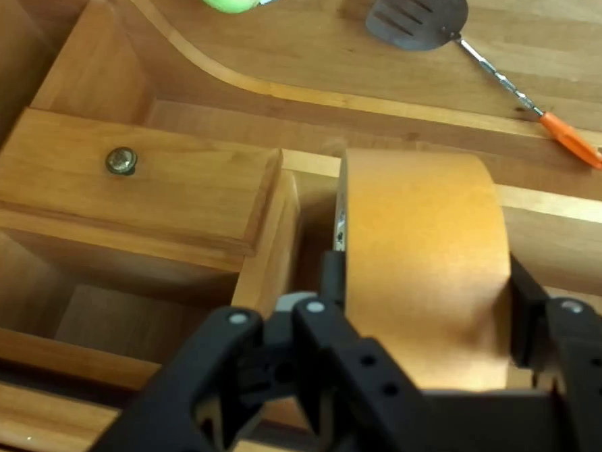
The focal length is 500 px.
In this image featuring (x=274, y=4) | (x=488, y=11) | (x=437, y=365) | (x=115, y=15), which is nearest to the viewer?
(x=437, y=365)

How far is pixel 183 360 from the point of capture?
0.103 m

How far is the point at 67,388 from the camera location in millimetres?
327

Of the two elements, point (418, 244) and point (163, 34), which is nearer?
point (418, 244)

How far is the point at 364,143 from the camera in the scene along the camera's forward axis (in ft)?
1.799

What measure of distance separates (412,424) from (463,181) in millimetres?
104

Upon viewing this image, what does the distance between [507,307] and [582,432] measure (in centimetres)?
7.1

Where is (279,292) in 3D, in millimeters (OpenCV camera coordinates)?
(-17, 53, 400)

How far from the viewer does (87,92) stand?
18.32 inches

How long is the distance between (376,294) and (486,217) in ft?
0.140

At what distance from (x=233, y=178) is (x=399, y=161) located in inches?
7.98

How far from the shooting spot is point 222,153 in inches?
14.41

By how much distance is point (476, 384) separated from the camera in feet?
0.466

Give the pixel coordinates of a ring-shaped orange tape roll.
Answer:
(426,217)

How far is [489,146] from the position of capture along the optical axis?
1.715 ft

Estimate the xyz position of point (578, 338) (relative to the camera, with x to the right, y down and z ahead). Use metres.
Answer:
(0.059, 0.024, 0.102)

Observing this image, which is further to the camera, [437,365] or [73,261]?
[73,261]

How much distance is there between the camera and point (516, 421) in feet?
0.286
